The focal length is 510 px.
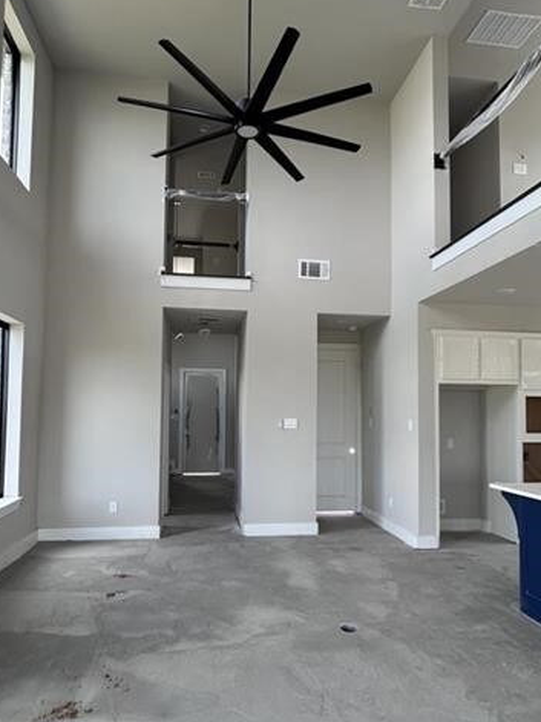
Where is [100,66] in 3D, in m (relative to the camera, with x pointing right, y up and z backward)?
(-1.92, 3.28, -5.95)

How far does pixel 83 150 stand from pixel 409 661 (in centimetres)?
588

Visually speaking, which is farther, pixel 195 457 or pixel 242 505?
pixel 195 457

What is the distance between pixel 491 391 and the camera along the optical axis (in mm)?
6157

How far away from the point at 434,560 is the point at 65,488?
391 cm

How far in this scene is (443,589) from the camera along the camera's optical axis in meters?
4.02

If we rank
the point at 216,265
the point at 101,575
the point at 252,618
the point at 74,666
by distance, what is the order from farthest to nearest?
the point at 216,265 > the point at 101,575 > the point at 252,618 > the point at 74,666

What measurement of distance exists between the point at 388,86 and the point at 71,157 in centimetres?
376

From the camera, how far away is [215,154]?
783 centimetres

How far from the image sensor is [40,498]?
5423 millimetres

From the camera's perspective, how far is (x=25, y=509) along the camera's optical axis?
198 inches

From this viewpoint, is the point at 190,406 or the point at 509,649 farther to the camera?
the point at 190,406

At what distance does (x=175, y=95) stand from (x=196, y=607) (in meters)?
5.70

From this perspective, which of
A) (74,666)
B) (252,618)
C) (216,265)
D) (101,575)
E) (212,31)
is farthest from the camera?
(216,265)

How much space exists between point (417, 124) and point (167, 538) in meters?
5.30

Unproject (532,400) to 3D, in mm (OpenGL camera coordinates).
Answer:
(3062, -490, -6071)

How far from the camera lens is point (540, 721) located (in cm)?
223

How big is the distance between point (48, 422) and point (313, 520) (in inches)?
125

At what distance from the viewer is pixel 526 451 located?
608 cm

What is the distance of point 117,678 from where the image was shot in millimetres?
2533

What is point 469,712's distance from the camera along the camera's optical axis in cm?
229

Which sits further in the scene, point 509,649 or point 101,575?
point 101,575

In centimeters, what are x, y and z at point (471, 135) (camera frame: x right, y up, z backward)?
(186, 207, -497)
